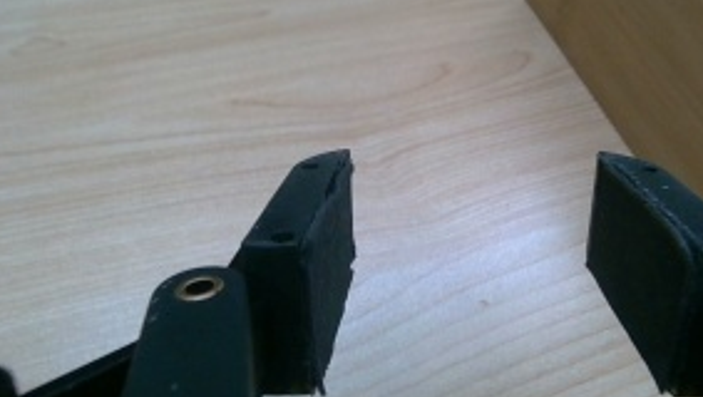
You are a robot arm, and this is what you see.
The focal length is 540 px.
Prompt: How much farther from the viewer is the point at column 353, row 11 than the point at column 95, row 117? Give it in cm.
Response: 4 cm

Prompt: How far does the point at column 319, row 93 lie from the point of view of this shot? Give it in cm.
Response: 24 cm

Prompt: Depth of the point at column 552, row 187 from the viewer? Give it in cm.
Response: 21 cm

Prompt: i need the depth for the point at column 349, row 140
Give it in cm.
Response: 22 cm

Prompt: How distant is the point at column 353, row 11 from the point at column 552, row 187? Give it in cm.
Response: 14 cm

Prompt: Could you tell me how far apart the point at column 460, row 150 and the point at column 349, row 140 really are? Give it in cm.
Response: 5 cm

